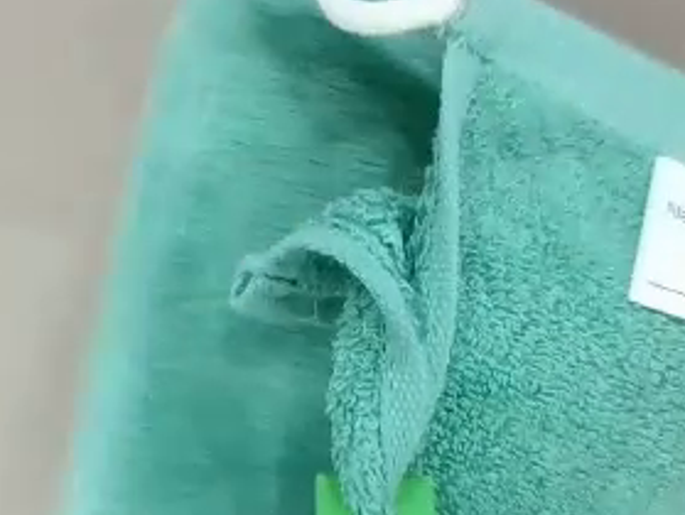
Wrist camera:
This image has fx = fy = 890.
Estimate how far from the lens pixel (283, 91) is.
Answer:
18.4 centimetres or so.
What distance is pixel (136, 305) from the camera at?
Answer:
About 19.4 centimetres from the camera.
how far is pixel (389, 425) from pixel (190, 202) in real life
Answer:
Straight line: 8.0 centimetres.
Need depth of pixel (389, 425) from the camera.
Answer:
Close to 13.1 centimetres.
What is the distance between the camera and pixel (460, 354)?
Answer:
Close to 14.9 centimetres.
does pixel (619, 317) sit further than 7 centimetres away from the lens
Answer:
yes
